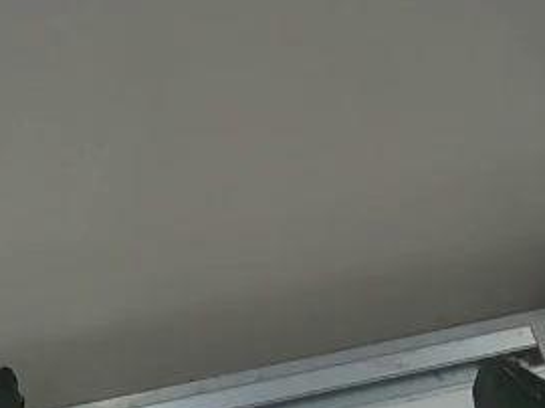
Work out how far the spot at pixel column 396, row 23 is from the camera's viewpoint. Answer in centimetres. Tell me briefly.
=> The z-distance from the camera to the spot at pixel column 396, row 23 is 24.4 centimetres.
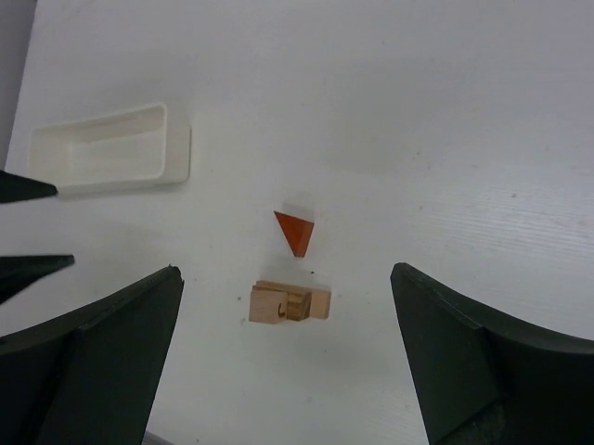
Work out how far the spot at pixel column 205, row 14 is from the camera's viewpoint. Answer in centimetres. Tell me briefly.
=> The z-distance from the camera to the spot at pixel column 205, row 14 is 52.0 centimetres.
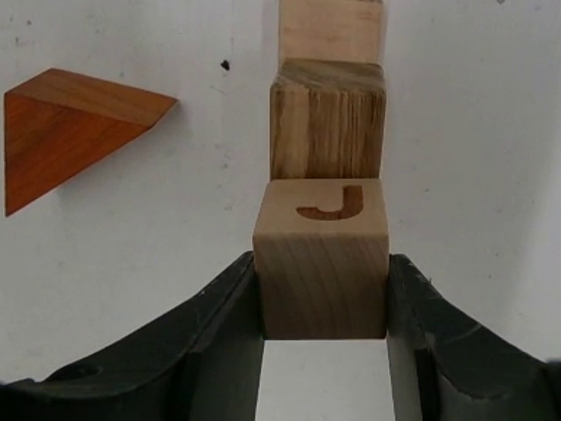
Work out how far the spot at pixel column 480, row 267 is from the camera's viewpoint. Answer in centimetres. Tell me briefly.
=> The z-distance from the camera to the spot at pixel column 480, row 267 is 20.8 centimetres.
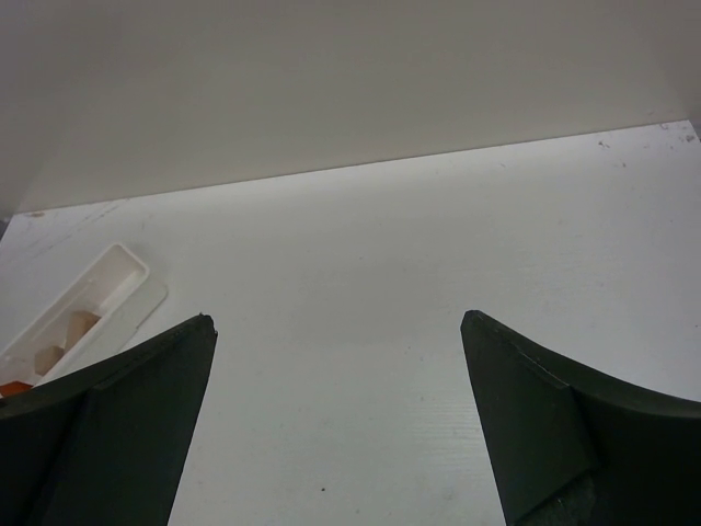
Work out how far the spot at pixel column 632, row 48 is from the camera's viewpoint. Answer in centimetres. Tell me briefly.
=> The z-distance from the camera to the spot at pixel column 632, row 48 is 48.0 centimetres.
